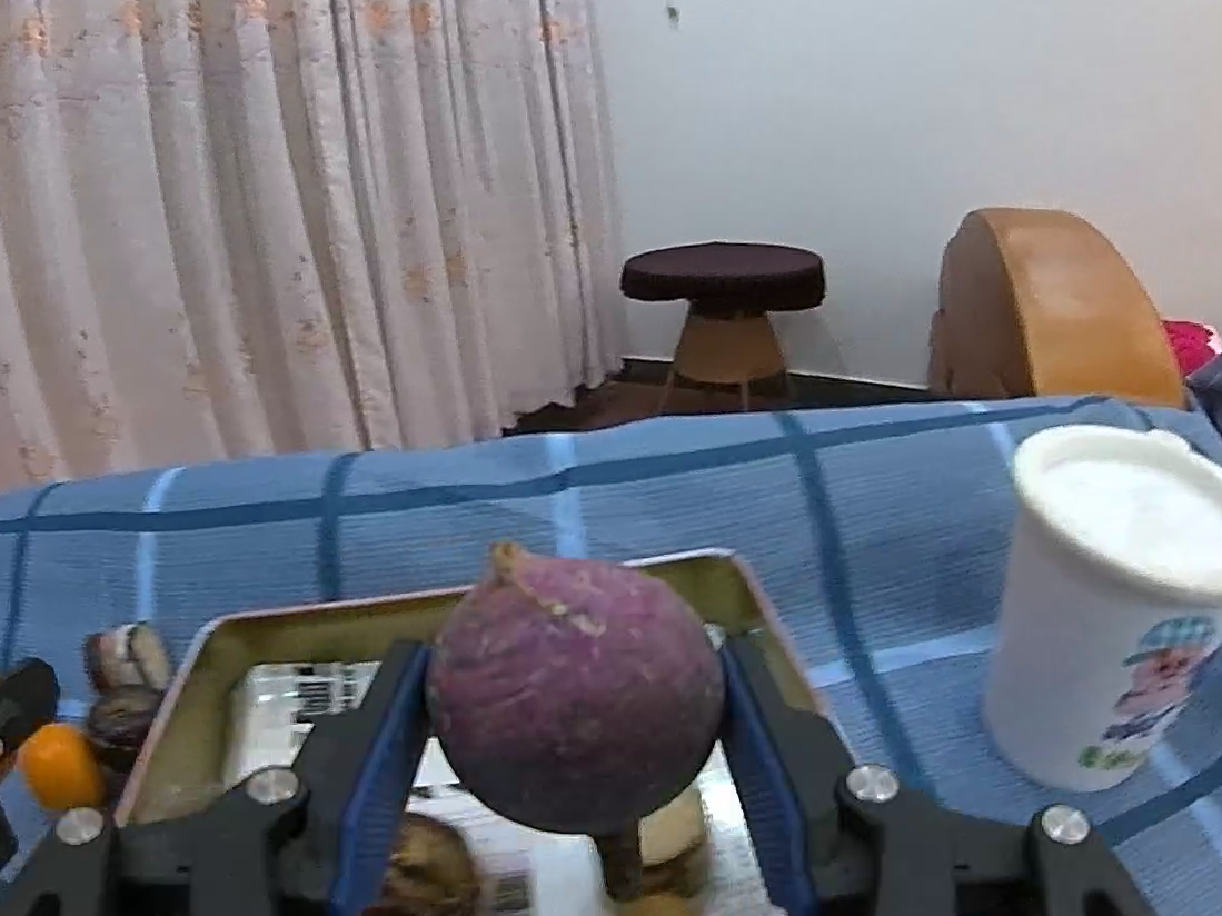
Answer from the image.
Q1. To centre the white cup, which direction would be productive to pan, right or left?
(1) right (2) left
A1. (1) right

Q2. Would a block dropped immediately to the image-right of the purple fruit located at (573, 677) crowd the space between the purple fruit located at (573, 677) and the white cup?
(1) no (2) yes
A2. (2) yes

